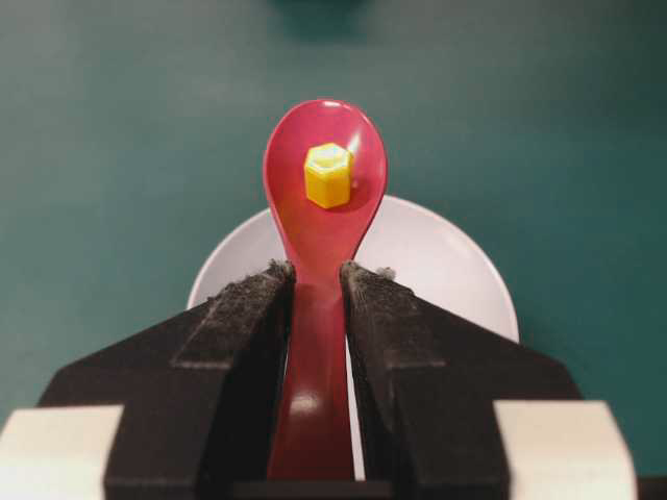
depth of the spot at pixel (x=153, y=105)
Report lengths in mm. About 486 mm.
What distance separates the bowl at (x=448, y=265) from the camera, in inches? Around 14.0 in.
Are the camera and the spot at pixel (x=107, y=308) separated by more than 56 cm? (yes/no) no
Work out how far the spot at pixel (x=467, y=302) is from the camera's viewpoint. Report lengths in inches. Close to 13.8 in.
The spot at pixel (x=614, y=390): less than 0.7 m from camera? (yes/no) yes
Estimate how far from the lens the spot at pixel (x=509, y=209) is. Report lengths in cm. 43.9 cm from the camera.
